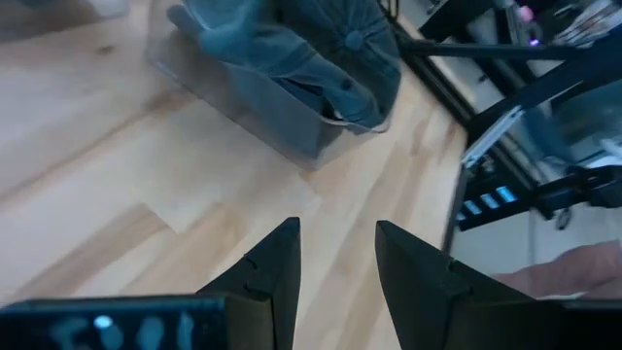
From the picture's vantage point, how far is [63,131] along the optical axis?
26.2 centimetres

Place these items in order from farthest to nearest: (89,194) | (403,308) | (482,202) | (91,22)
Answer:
(482,202), (91,22), (89,194), (403,308)

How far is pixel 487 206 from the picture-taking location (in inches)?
29.66

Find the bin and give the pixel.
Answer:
(262,92)

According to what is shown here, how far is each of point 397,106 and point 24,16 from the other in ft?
1.674

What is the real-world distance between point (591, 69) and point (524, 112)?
10.6cm

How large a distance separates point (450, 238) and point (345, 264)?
0.229 m

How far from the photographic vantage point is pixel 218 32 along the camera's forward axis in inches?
8.93

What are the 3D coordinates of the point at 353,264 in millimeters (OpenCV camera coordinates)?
(48, 106, 384)

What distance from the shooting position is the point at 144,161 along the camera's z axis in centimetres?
29.6

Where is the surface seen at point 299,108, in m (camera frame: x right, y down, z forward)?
(-0.014, -0.069, 0.311)

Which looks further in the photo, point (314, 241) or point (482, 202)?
point (482, 202)

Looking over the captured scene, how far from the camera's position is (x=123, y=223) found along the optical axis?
263 mm

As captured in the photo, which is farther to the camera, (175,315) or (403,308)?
(403,308)

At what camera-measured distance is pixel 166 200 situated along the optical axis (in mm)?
294

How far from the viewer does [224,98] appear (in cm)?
36.9

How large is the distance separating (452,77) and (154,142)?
63.2 centimetres

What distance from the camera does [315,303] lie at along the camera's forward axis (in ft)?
1.082
